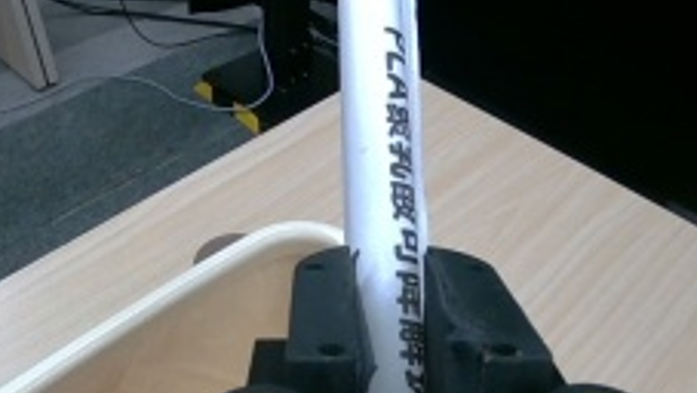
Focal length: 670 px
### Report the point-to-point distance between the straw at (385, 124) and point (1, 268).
127.3 cm.

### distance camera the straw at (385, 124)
12.0 cm.

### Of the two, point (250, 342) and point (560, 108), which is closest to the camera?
Point (250, 342).

